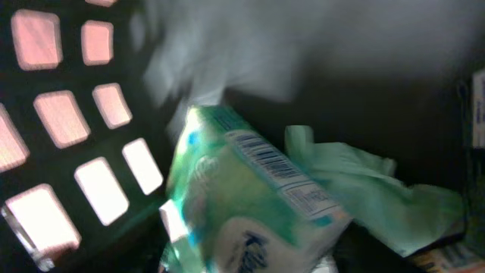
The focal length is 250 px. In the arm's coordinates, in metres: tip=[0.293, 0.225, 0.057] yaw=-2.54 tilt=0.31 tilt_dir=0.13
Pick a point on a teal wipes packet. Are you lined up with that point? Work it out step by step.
Teal wipes packet: pixel (255, 220)
Where the gripper would land: (241, 224)
Offset right in the image ≈ 0.009 m
Offset up in the image ≈ 0.015 m
Image right, in the arm's axes = (cos(yaw), sin(yaw)) = (cos(-2.54), sin(-2.54)) = (-0.824, -0.566)
Image up, in the arm's axes = (-sin(yaw), cos(yaw)) = (0.566, -0.824)
Move = offset right × image right + offset up × image up = 0.009 × (-0.824, -0.566) + 0.015 × (0.566, -0.824) = (0.001, -0.017) m
Target = tip + move = (0.293, 0.225) + (0.001, -0.017) = (0.294, 0.208) m
Length of the move = √(0.001² + (-0.017)²) = 0.017 m
Lined up (within 0.02 m)? 0.017 < 0.02, so yes
